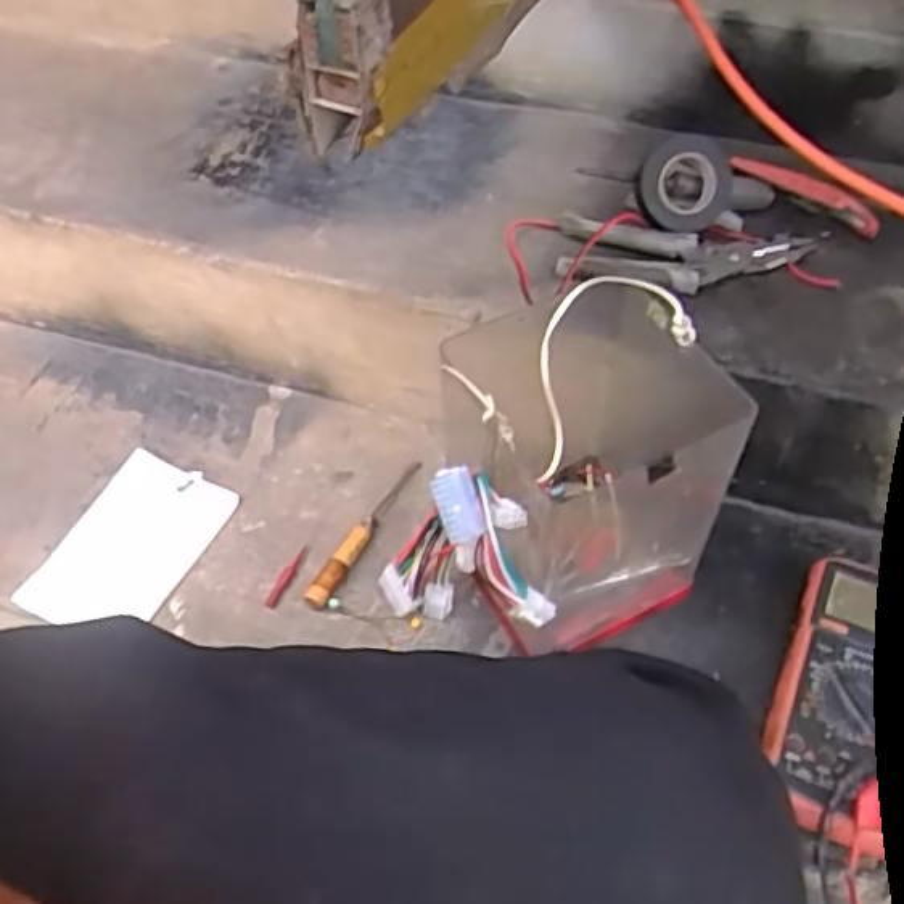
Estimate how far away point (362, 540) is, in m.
0.668
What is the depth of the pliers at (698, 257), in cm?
65.5
